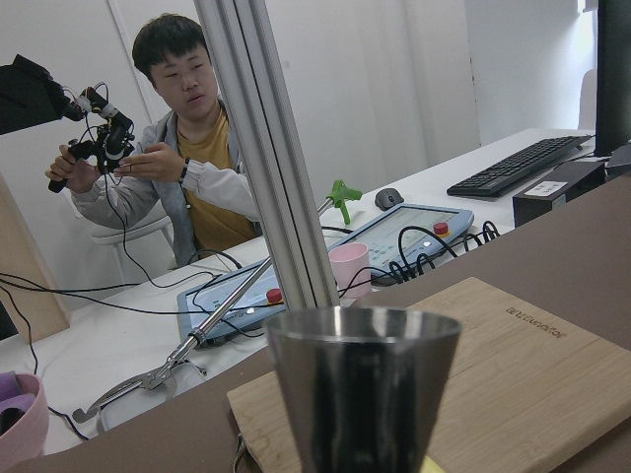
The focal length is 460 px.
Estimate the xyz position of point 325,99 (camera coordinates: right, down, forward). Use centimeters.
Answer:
(5.5, -78.6, 257.0)

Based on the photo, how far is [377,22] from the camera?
2419 millimetres

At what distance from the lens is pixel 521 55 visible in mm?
2238

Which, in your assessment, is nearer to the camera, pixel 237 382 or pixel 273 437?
pixel 273 437

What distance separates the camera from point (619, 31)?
29.61 inches

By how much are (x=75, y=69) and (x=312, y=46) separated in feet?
3.841

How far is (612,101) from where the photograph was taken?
0.782 metres

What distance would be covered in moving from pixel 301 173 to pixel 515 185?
32.24 inches

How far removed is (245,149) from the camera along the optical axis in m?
0.473

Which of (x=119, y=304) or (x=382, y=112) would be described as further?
(x=382, y=112)

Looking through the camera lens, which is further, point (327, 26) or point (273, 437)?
point (327, 26)

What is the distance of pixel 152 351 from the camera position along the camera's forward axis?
0.836 metres

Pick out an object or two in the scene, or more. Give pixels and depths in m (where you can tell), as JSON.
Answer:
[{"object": "metal cup", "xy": [359, 389], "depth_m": 0.167}, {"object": "person", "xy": [186, 159]}]

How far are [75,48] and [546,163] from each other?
197.1 cm

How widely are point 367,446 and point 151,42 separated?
1.208 meters

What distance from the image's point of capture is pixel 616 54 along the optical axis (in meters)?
0.759

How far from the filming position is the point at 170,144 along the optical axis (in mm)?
1370

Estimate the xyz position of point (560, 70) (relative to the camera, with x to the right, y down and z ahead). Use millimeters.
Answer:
(1268, -876, 2371)
